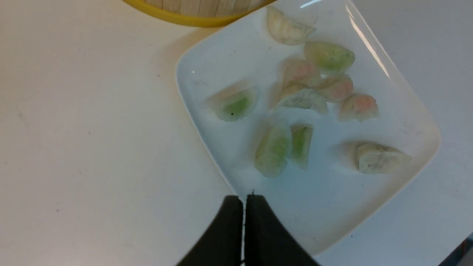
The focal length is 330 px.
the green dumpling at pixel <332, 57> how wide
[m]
0.031 m.
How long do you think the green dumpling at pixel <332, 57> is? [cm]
5.2 cm.
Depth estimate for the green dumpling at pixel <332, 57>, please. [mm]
348 mm.
